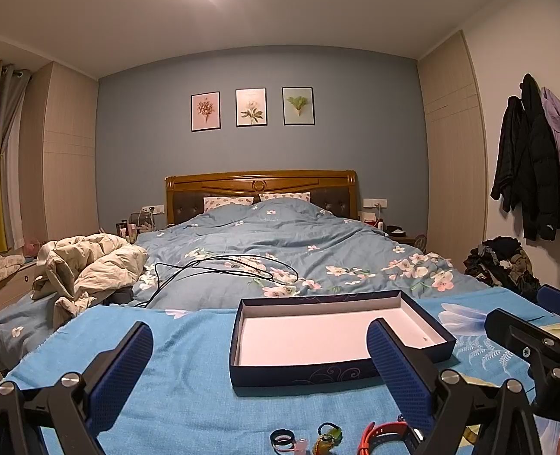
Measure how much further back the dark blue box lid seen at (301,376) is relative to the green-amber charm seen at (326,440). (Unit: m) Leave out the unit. 0.09
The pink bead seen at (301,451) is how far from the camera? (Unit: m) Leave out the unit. 0.17
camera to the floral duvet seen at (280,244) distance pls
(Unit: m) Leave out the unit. 1.30
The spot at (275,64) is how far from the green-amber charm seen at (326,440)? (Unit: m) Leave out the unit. 2.82
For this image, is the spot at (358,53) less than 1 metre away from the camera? No
